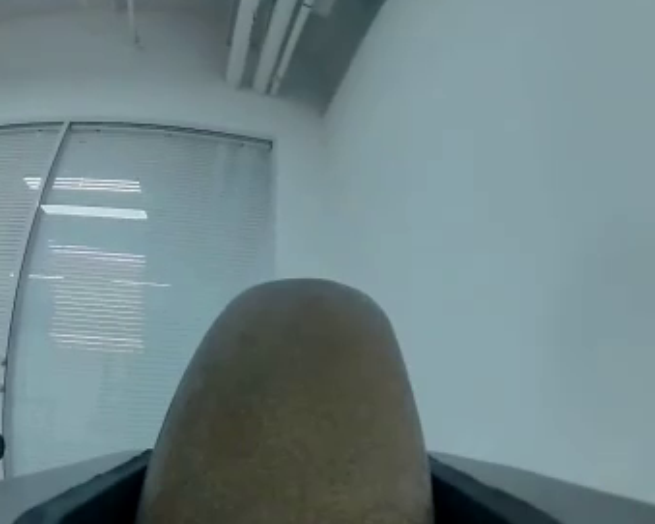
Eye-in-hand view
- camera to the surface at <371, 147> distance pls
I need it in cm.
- 115.6 cm.
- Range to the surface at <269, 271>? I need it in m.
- 1.294 m.
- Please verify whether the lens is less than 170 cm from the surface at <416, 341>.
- Yes.
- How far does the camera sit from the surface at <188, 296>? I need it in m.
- 1.112 m.
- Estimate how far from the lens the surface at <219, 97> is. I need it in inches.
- 60.9 in.
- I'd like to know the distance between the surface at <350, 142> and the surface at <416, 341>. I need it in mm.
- 972 mm.
